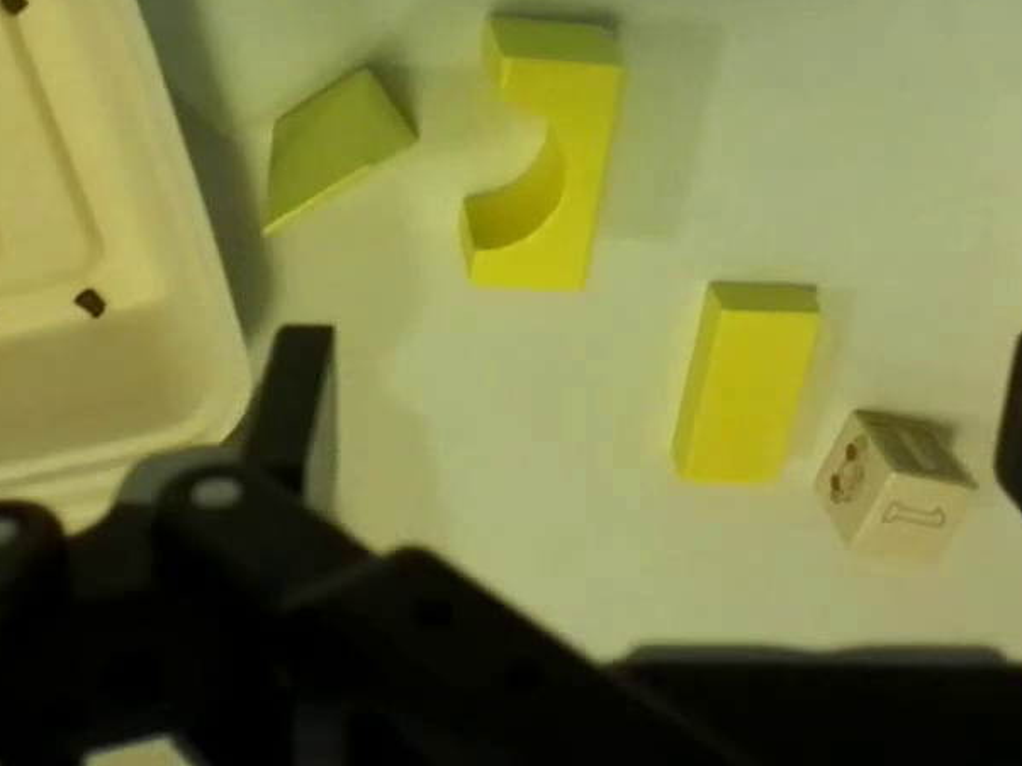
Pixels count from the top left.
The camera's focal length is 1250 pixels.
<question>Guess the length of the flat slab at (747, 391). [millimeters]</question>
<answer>62 millimeters</answer>
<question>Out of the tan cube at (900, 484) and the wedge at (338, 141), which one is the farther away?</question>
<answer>the tan cube</answer>
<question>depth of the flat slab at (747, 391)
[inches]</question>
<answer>13.8 inches</answer>
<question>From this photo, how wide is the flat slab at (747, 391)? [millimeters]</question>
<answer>35 millimeters</answer>
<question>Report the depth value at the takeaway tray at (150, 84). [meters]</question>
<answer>0.265 meters</answer>
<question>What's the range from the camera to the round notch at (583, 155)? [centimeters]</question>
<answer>30.0 centimeters</answer>
